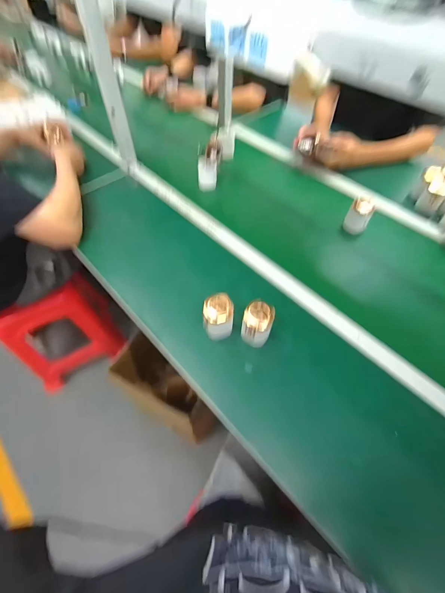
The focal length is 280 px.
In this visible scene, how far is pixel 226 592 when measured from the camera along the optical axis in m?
0.222

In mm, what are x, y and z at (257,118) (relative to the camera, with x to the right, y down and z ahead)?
(144, -730, 1143)

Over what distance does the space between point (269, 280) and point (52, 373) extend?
105.8 cm

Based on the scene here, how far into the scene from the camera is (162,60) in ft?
4.664

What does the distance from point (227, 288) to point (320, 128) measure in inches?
32.91

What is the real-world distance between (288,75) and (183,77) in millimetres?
1082

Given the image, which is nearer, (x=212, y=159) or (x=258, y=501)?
(x=258, y=501)

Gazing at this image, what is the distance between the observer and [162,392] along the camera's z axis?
96.6 cm

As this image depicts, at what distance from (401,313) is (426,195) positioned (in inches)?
15.26

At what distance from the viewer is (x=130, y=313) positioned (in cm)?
61.5

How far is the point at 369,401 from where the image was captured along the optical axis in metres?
0.544

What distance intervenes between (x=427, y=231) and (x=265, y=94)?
31.27 inches

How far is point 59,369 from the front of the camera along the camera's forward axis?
3.994ft

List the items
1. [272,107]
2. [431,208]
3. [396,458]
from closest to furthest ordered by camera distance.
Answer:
[396,458]
[431,208]
[272,107]

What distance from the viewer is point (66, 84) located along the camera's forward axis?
5.303 feet

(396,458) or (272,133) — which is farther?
(272,133)

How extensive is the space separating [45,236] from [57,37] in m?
1.583

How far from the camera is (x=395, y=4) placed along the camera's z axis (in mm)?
323

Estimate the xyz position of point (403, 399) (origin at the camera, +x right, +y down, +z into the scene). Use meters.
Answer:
(0.335, 0.190, 0.516)

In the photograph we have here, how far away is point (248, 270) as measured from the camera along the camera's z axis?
0.680 metres

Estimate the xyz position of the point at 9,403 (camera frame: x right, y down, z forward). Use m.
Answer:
(-0.861, 0.436, 1.128)

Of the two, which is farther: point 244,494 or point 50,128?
point 50,128

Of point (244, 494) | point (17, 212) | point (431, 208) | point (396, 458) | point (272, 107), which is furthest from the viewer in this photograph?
point (272, 107)
